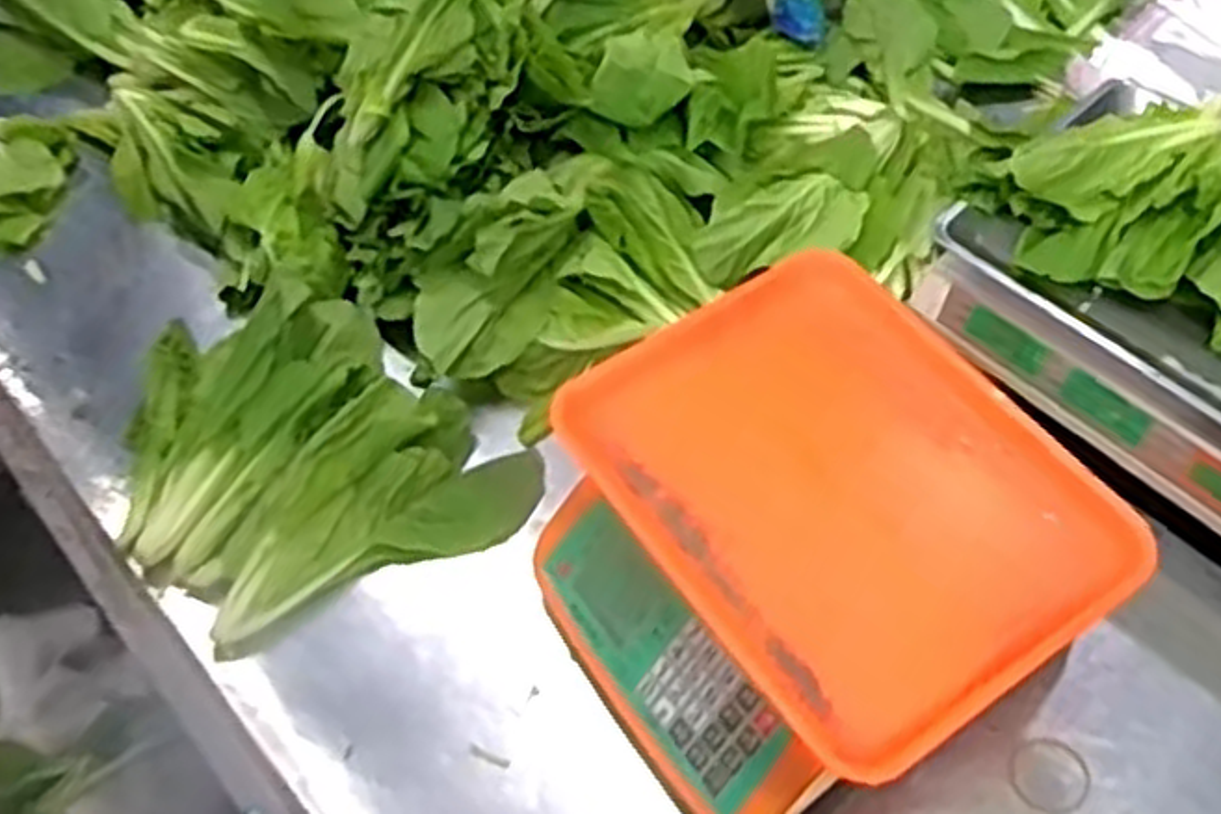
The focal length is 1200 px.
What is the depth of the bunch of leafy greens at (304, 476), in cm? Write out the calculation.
Edge pixels: (118, 546), (463, 401)
Actual span ≈ 25.8 cm
Apparent span = √((463 − 118)² + (546 − 401)²) = 374 px
Distance from the camera = focal length × actual span ÷ apparent span = 1200 × 25.8 ÷ 374 = 82.8 cm
